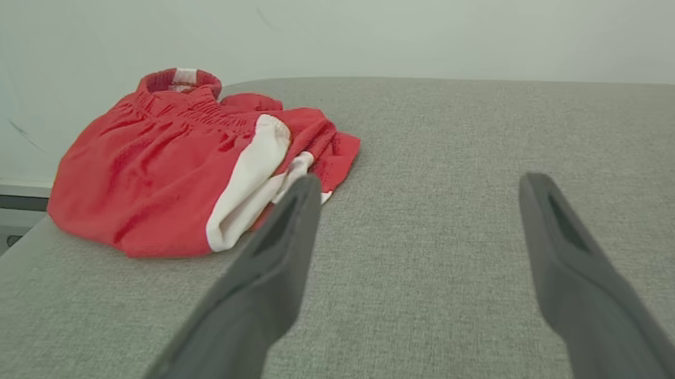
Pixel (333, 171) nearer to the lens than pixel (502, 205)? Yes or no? no
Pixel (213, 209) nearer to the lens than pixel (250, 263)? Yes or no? no
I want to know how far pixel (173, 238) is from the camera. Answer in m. I'd estimate 0.282 metres.
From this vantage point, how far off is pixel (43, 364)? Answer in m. 0.252 metres.
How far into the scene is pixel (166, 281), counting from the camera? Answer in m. It's about 0.281 metres away.
